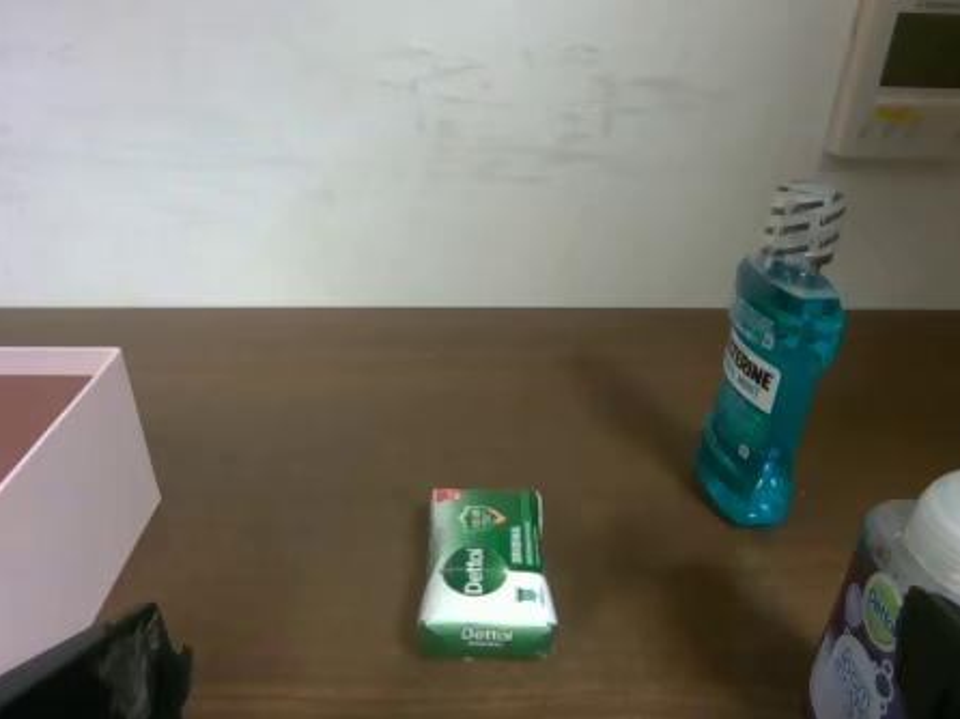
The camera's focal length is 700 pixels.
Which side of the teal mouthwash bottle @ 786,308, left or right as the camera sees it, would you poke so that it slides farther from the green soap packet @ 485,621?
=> left
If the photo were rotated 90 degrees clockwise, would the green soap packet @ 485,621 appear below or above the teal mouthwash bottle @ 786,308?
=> above
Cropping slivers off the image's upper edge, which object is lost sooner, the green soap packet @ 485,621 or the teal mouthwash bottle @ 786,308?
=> the teal mouthwash bottle
